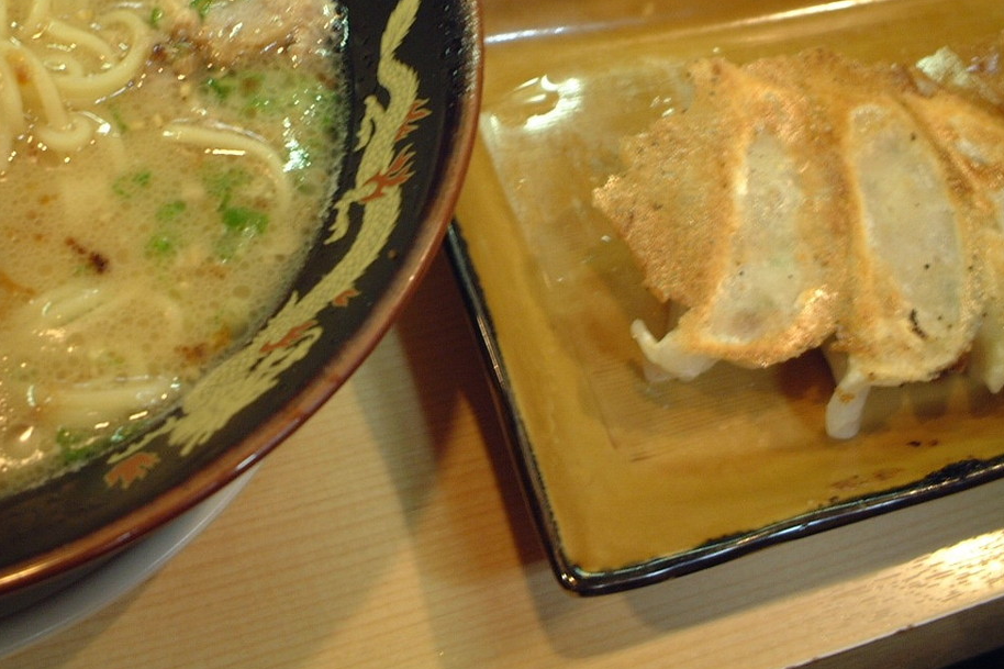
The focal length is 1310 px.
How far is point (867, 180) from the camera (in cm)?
31.3
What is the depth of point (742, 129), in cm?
31.5
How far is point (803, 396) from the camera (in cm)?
30.7
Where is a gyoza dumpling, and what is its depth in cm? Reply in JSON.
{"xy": [890, 233], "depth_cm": 30.8}
